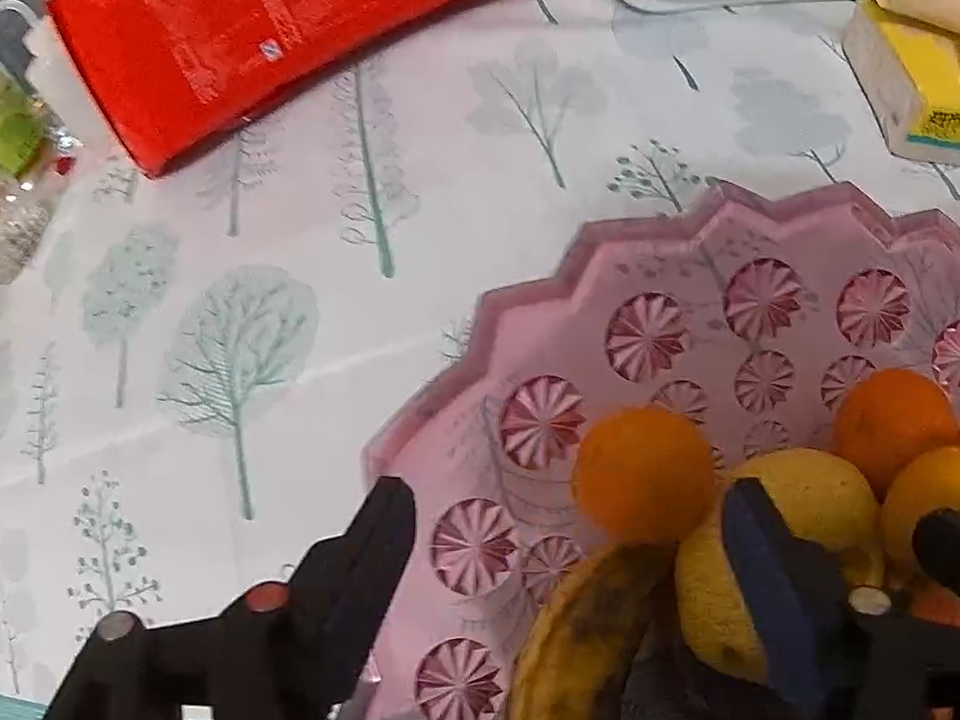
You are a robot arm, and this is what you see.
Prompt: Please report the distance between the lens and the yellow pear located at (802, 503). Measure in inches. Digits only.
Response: 5.3

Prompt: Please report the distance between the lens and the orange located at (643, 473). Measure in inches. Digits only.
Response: 5.9

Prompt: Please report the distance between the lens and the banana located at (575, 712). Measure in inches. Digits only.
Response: 4.8

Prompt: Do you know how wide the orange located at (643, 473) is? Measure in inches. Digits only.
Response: 1.7

